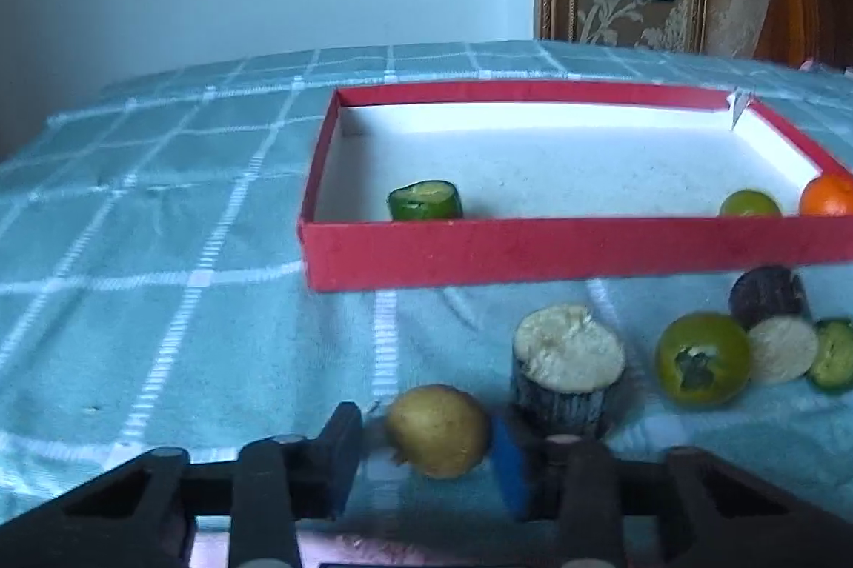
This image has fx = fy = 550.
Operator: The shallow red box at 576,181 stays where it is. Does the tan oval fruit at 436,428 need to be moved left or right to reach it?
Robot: right
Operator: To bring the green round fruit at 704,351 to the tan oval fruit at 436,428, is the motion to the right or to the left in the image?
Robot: left
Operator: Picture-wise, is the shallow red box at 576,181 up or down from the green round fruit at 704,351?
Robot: up
